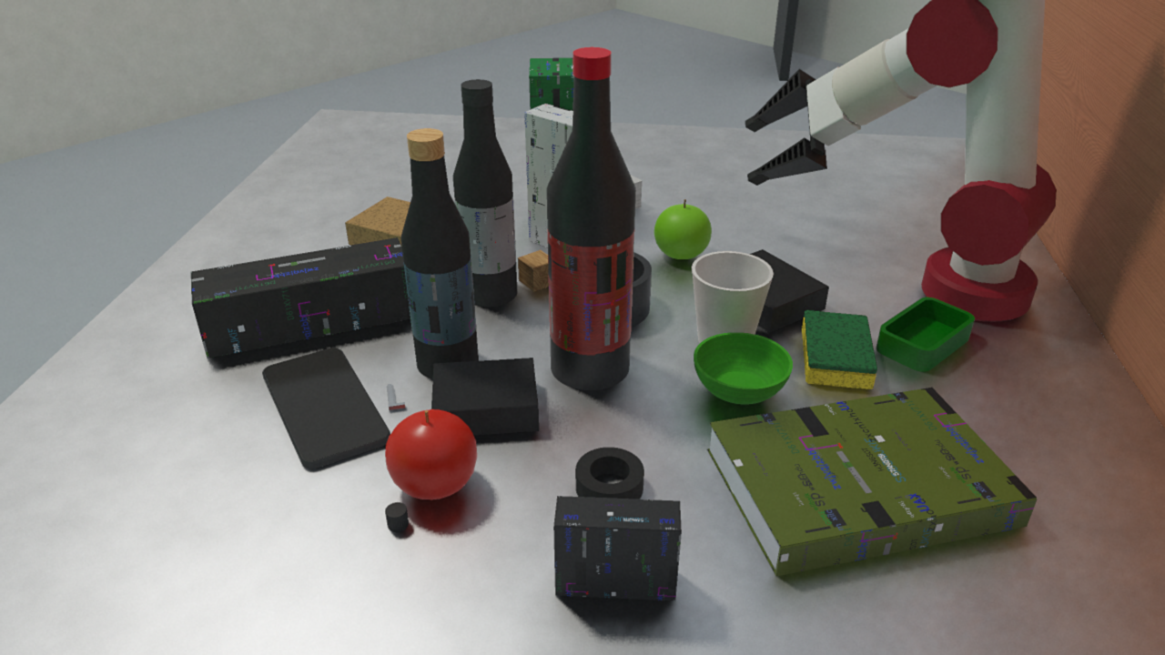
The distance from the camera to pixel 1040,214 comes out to 88.2 cm.
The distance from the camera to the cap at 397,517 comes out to 67.0 cm.
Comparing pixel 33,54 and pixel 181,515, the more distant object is pixel 33,54.
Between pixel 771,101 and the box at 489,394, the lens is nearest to the box at 489,394.
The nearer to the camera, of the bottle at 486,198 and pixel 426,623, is pixel 426,623.
